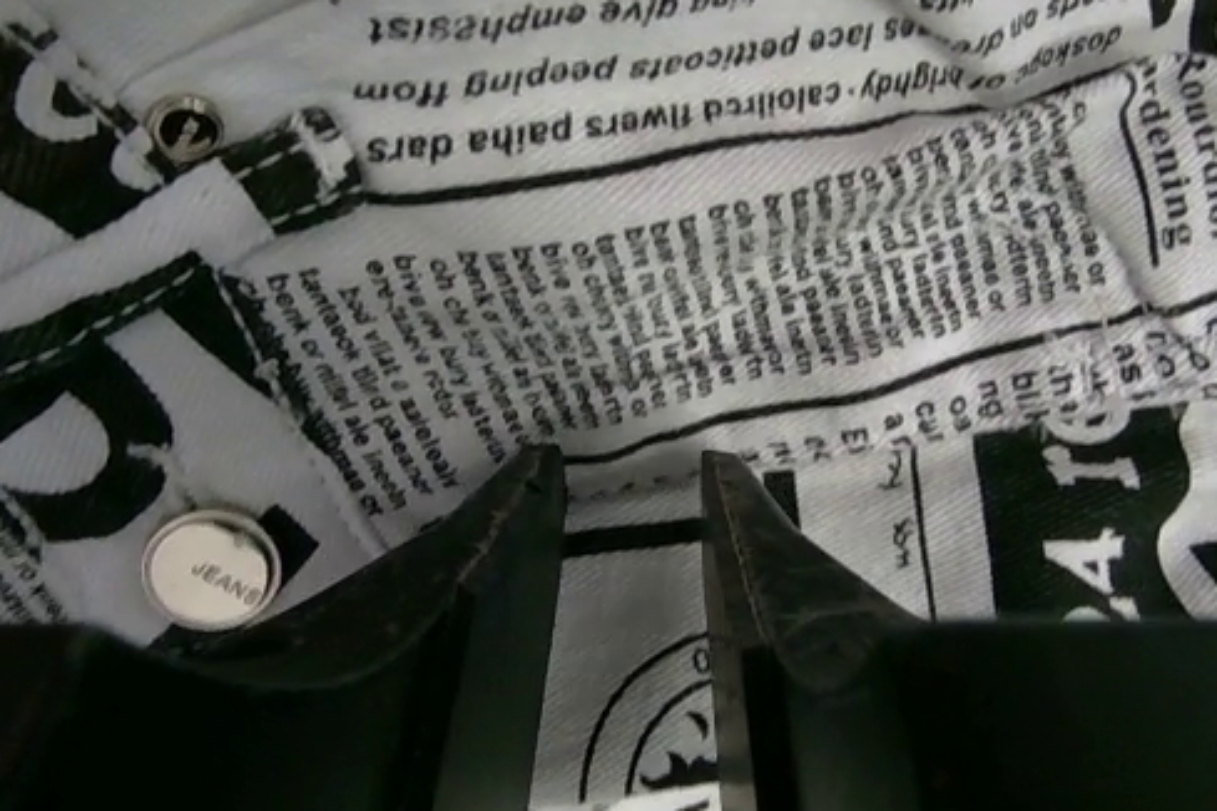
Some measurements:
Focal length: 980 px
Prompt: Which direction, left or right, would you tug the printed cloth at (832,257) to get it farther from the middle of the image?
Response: right

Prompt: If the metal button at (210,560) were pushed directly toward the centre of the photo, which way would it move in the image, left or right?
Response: right

